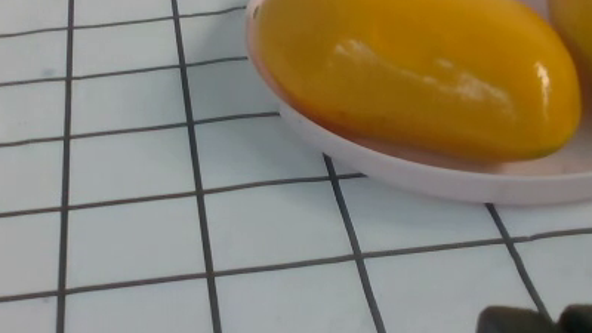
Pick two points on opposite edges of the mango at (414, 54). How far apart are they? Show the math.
Actual size ≈ 11.4 cm
Edges: (253, 25), (577, 84)
Size in pixels = √((577 − 253)² + (84 − 25)²) = 329 px
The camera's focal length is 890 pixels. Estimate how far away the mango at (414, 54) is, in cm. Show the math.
Distance = focal length × actual size / size in pixels = 890 × 11.4 / 329 = 30.8 cm
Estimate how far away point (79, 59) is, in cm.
38.5
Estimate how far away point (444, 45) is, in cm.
28.7
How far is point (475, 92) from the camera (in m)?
0.281
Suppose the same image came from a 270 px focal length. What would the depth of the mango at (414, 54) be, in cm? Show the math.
Distance = focal length × actual size / size in pixels = 270 × 11.4 / 329 = 9.4 cm
